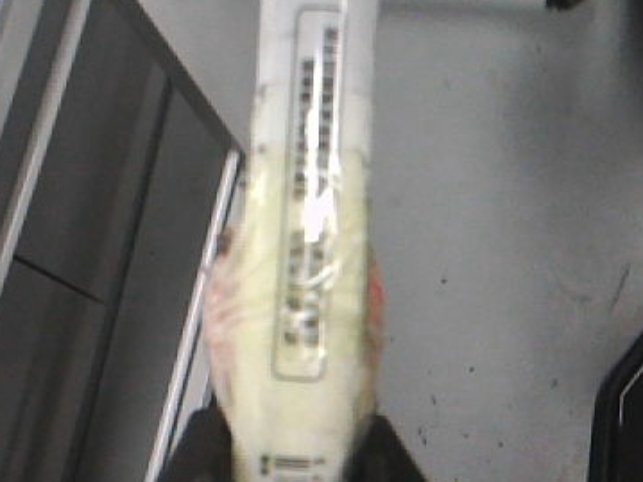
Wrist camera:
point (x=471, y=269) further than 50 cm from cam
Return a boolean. true
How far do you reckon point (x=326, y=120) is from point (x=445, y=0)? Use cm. 115.8 cm
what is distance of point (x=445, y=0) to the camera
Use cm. 120.5 cm
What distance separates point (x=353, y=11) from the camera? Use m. 0.104 m
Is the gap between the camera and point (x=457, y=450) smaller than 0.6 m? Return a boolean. false
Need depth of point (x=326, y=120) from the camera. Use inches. 4.0 in
